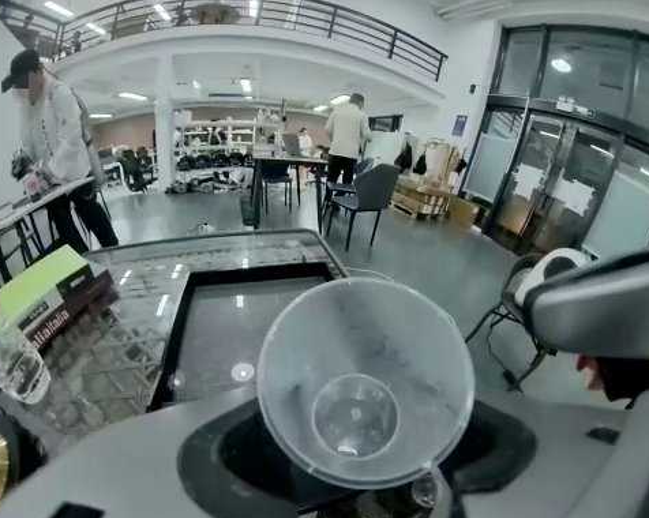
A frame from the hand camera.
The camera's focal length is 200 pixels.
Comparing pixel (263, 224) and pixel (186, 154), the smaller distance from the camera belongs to pixel (263, 224).
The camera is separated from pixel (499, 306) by 0.82 metres.
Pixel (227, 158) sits 3.40 metres from the camera.
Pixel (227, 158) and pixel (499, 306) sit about 4.19 metres from each other.
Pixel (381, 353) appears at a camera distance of 0.09 metres.
